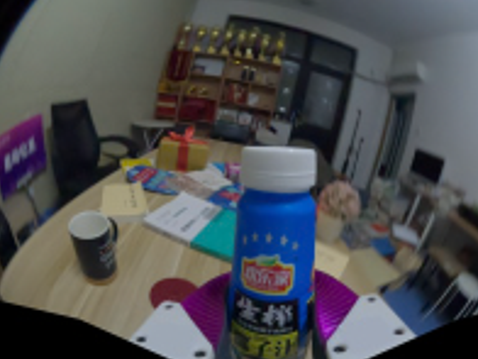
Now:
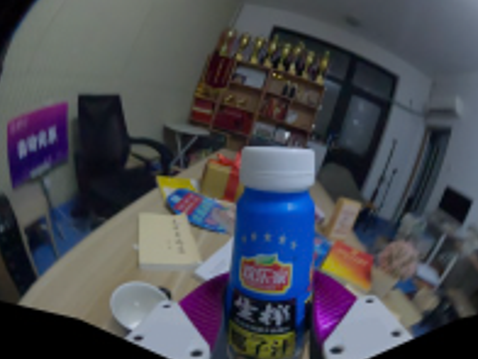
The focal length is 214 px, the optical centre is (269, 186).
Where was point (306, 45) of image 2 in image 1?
[261, 29]
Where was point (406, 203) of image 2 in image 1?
[379, 171]
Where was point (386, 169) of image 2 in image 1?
[354, 139]
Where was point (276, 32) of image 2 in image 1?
[232, 21]
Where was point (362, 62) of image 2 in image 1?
[319, 39]
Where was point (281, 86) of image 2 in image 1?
[240, 71]
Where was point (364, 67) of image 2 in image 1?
[322, 43]
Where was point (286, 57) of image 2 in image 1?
[242, 43]
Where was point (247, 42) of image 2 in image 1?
[204, 34]
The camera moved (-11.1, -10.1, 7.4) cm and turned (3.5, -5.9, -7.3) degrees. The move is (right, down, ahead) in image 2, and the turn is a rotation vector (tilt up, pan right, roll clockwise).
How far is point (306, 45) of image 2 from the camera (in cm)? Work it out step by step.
In image 1: (261, 29)
Lens distortion: too large to triangulate
Depth by eye: about 292.6 cm
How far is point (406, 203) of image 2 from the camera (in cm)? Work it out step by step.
In image 1: (379, 171)
Lens distortion: too large to triangulate
Depth by eye: about 358.0 cm
